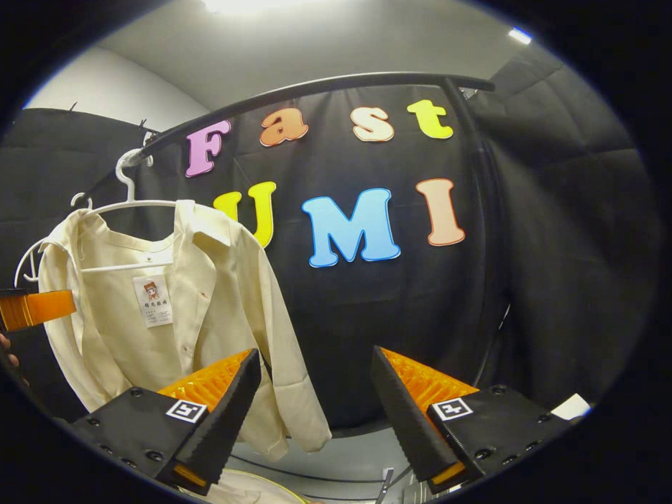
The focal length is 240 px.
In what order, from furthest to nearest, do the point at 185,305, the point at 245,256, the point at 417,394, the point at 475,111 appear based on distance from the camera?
1. the point at 475,111
2. the point at 245,256
3. the point at 185,305
4. the point at 417,394

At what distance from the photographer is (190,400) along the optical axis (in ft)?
0.214

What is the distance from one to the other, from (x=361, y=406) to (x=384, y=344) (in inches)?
16.29

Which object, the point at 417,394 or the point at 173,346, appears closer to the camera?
the point at 417,394

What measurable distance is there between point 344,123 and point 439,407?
1124 mm

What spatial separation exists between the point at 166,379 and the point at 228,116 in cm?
44.5

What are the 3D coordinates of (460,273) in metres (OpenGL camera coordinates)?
(0.542, -0.103, -0.892)

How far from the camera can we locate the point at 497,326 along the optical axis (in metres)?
0.845

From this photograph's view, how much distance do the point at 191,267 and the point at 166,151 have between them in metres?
1.205

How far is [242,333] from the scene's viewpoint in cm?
30.5

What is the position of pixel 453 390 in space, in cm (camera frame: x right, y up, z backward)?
(5.8, -7.4, -8.0)

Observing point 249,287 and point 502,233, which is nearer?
point 249,287

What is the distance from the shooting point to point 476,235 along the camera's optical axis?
2.874 ft

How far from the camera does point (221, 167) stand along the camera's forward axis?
0.909 m

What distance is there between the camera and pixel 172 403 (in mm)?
53

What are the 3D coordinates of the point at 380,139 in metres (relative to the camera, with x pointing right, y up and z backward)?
(0.209, 0.565, -0.903)

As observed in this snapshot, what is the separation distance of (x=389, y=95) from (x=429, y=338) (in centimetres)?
137.4

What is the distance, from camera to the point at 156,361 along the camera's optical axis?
0.239 meters

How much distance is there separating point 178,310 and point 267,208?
0.724 metres

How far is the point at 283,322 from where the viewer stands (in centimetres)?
34.2

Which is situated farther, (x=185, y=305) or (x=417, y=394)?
(x=185, y=305)

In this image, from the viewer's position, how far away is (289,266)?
0.896m

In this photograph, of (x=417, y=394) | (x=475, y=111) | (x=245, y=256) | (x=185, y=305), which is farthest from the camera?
(x=475, y=111)
